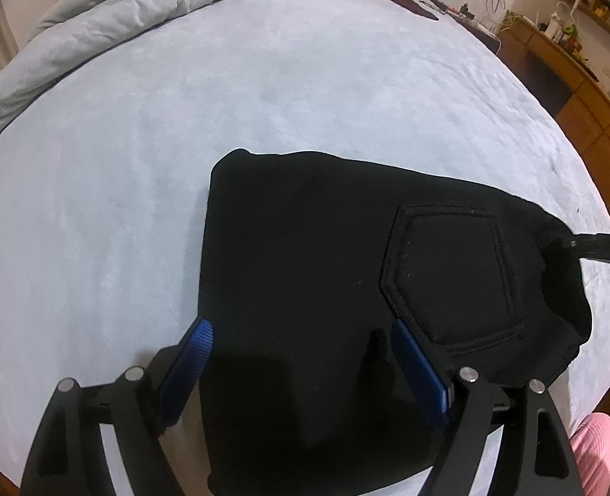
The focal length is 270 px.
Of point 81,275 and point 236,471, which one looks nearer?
point 236,471

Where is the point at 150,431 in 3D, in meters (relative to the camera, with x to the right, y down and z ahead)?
(-0.038, 0.044, 0.046)

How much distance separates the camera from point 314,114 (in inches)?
10.98

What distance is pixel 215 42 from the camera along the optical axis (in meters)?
0.357

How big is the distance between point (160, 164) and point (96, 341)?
0.168 meters

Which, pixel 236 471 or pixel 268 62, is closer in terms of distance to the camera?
pixel 236 471

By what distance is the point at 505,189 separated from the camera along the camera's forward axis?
0.265 meters

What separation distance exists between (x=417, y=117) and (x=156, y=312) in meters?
0.365

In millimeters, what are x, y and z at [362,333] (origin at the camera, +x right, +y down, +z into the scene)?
(27, 40, 121)

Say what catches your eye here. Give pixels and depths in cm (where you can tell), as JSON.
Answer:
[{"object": "pale blue bed", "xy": [300, 98], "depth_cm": 29.2}, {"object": "grey quilt", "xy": [83, 41]}, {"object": "stitched pentagon pocket", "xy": [448, 271], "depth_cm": 13.6}, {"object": "pants", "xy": [322, 271], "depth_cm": 13.4}]

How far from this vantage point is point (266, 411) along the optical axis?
4.14 inches

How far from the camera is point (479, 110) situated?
34.8 centimetres

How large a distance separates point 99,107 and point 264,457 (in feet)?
1.414

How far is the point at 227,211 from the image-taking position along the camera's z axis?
0.489 feet

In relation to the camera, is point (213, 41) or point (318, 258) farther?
point (213, 41)

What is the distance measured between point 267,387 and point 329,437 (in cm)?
3.8

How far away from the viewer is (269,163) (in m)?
0.161

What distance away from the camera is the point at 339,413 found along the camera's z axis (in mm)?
106
